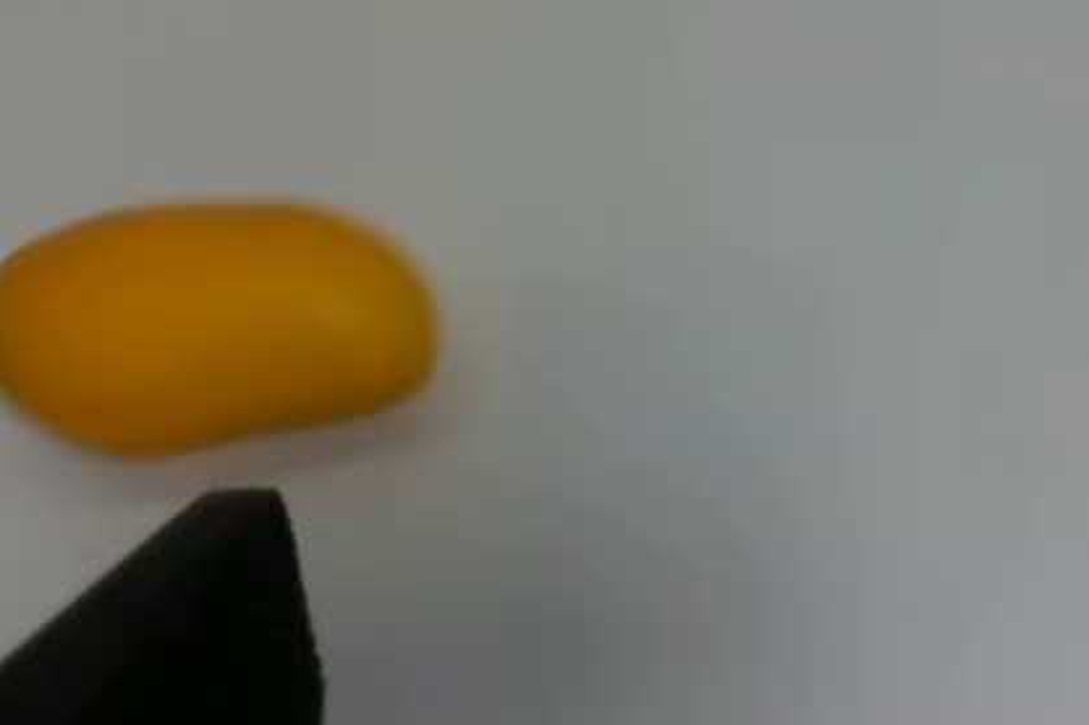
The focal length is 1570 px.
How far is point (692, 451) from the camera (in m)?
0.39
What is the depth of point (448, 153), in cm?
44.7
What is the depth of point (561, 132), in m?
0.44
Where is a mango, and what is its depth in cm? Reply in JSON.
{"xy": [208, 320], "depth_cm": 37.7}
